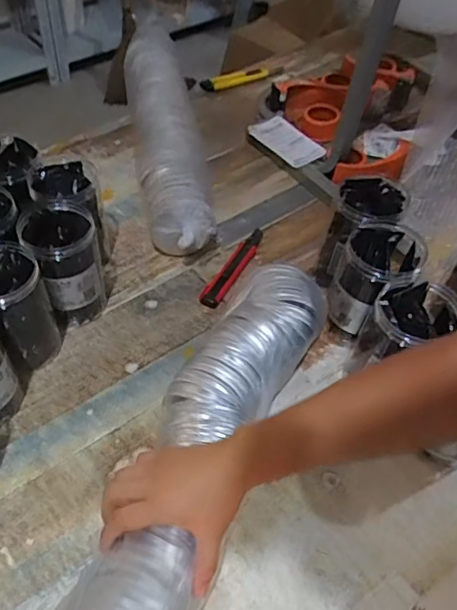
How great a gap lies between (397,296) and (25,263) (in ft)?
1.442

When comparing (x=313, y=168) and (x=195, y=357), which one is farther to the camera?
(x=313, y=168)

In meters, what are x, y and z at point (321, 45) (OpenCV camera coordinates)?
(0.187, -0.535, 1.179)

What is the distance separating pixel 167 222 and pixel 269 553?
0.468 meters

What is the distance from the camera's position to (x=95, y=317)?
711 millimetres

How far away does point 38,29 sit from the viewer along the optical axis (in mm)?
2294

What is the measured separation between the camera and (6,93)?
7.415 ft

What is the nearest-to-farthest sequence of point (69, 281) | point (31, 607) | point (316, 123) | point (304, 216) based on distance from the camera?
point (31, 607), point (69, 281), point (304, 216), point (316, 123)

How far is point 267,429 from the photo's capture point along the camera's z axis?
0.400m

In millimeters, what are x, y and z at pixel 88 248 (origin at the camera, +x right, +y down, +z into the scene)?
(-181, -70, 641)

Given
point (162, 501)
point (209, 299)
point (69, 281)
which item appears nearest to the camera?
point (162, 501)

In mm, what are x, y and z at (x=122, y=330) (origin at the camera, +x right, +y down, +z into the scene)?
(-152, 38, 696)

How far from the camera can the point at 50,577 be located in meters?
0.472

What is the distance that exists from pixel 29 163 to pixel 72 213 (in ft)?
0.455

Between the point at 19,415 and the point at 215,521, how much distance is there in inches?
12.96

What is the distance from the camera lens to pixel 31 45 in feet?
7.507

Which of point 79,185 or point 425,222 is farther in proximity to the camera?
point 425,222

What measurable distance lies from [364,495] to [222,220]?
507mm

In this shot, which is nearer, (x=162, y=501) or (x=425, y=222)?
(x=162, y=501)

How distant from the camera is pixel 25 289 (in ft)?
1.887

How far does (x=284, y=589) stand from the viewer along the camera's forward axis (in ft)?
1.616

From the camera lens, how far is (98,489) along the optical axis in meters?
0.544

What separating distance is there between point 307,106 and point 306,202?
25.1 centimetres
